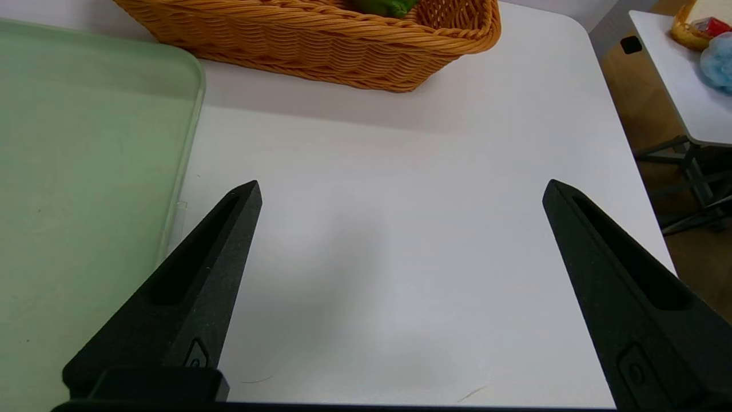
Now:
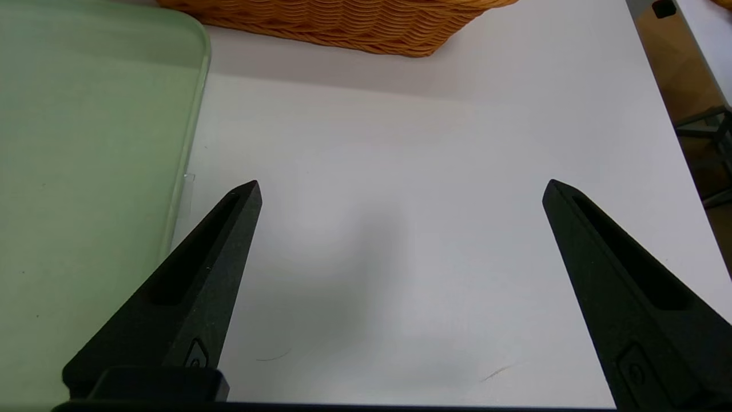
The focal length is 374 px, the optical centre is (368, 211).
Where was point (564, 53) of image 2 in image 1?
[535, 90]
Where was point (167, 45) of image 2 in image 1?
[164, 77]
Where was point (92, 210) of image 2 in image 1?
[87, 236]
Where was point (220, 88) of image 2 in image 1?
[213, 119]
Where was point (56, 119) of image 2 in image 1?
[53, 147]
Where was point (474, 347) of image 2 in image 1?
[451, 367]
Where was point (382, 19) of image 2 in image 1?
[368, 59]
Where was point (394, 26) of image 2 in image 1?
[379, 65]
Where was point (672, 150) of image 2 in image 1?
[634, 181]
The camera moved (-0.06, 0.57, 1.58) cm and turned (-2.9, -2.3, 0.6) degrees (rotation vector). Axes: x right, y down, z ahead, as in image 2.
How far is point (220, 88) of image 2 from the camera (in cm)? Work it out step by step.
Match in image 1: (213, 119)
Lens distortion: small
Without the rotation = (213, 119) rotated by (2.9, 2.3, -0.6) degrees = (227, 102)
Shift in y = 102 − 88 = 14 px
Pixels from centre = 102 − 211 = -109 px
Depth = (focal length × move down − pixels from centre × move ahead) / shift = (374 × 0.57 − (-109) × 1.58) / 14 = (213.18 − (-172.22)) / 14 = 385.4 / 14 = 27.5 cm
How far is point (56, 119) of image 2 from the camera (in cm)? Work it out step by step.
Match in image 1: (53, 147)
Lens distortion: small
Without the rotation = (53, 147) rotated by (2.9, 2.3, -0.6) degrees = (74, 133)
Shift in x = 74 − 56 = 18 px
Pixels from centre = 74 − 368 = -294 px
Depth = (focal length × move right − pixels from centre × move ahead) / shift = (374 × (-0.06) − (-294) × 1.58) / 18 = (-22.44 − (-464.52)) / 18 = 442.08 / 18 = 24.6 cm
